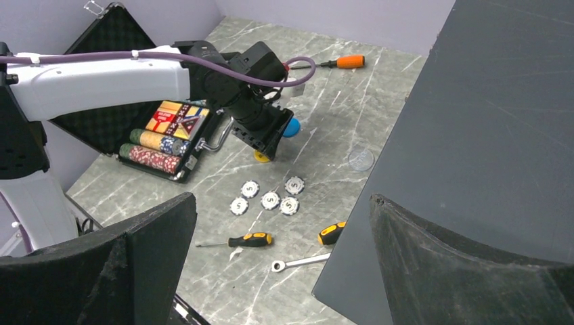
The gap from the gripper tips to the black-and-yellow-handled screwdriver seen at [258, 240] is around 40.8cm.
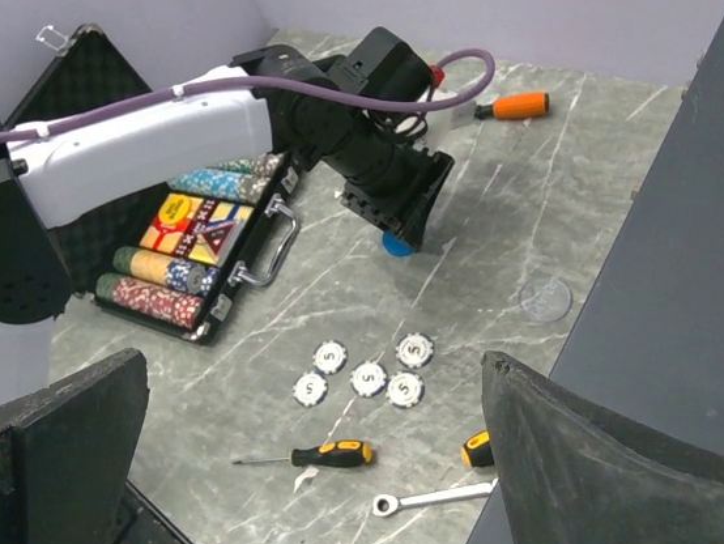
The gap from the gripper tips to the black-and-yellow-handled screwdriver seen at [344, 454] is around 42.5cm.
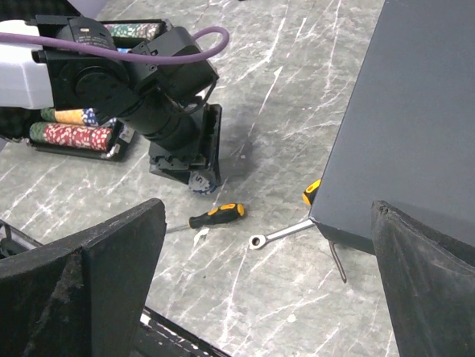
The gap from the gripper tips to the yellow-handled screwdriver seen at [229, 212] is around 35.3cm.
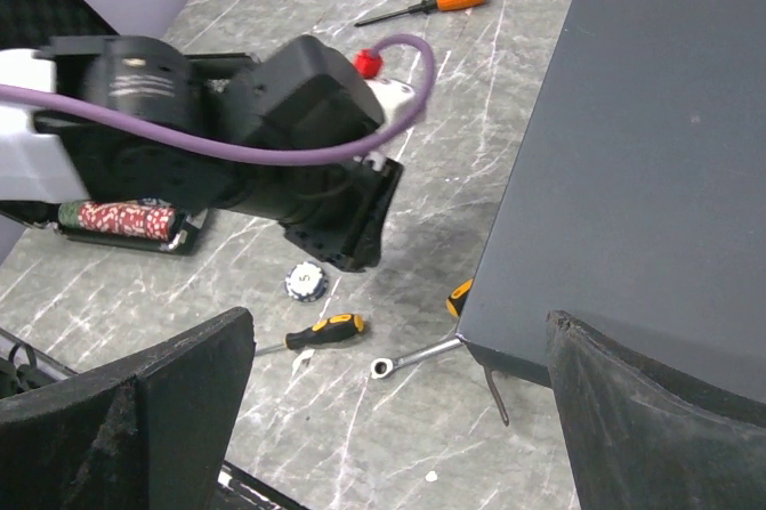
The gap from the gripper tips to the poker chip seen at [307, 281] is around 41.1cm.
